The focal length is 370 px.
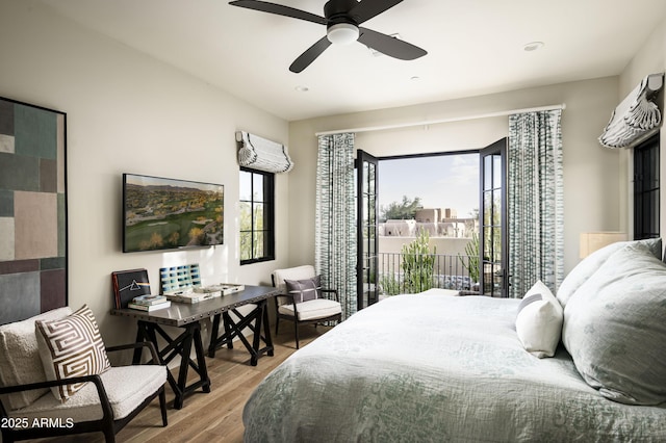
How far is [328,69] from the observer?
3502 mm

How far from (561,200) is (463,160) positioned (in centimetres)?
469

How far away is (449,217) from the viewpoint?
29.4 ft

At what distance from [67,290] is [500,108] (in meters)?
4.38

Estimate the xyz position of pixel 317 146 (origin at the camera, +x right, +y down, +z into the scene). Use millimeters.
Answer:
(-207, -1033, 5070)

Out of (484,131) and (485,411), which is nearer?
(485,411)

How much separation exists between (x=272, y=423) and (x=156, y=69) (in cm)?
308

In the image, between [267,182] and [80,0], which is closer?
[80,0]

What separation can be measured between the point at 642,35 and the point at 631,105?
1.90 ft

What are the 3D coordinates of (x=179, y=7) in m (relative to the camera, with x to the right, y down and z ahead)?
(-1.03, -1.43, 2.48)

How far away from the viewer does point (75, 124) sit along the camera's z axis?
265 centimetres

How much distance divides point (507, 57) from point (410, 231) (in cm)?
579

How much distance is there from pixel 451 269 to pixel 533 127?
382 centimetres

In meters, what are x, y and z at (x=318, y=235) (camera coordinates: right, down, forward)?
(-0.19, 0.19, 4.94)

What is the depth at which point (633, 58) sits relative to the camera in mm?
3264

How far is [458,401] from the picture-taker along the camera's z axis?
1370mm

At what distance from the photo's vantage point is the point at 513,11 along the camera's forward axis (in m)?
2.54

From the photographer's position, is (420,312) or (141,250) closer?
(420,312)

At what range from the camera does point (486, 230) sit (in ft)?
13.3

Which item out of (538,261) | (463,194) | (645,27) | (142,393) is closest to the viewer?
(142,393)

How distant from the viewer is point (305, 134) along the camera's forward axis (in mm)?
5184

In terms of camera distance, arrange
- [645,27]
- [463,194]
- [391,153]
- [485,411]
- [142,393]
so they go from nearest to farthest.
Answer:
[485,411] → [142,393] → [645,27] → [391,153] → [463,194]

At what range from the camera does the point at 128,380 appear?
2154mm
